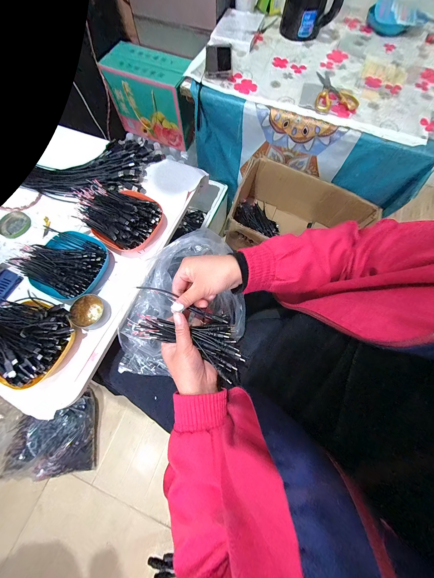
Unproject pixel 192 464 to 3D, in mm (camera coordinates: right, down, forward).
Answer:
(-29, 209, 247)

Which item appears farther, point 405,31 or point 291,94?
point 405,31

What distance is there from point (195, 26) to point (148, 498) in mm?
1602

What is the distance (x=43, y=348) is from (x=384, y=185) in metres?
0.911

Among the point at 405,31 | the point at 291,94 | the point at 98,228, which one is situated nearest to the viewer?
the point at 98,228

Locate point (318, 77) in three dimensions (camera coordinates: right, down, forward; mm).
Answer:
(294, -611, 600)

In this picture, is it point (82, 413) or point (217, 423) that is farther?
point (82, 413)

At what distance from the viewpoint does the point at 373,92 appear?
0.577 m

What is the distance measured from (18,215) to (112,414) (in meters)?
0.736

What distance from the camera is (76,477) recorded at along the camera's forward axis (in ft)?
2.381

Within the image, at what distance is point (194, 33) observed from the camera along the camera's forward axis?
683 millimetres

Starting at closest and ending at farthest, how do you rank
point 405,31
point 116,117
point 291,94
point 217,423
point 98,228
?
point 217,423
point 98,228
point 291,94
point 405,31
point 116,117

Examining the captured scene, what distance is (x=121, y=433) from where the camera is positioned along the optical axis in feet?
2.632

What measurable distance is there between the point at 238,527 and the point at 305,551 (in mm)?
73

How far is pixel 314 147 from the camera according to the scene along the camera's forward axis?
0.603 meters

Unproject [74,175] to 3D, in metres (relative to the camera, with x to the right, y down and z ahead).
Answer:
(-0.342, -0.271, 0.498)

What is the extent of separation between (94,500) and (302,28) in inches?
66.18

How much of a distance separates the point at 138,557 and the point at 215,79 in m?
1.508

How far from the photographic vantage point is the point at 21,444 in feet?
2.335

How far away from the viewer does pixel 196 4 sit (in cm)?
60.8

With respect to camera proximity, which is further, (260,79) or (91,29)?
(91,29)

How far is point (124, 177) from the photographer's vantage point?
1.612ft

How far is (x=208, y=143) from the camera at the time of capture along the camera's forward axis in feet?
2.419
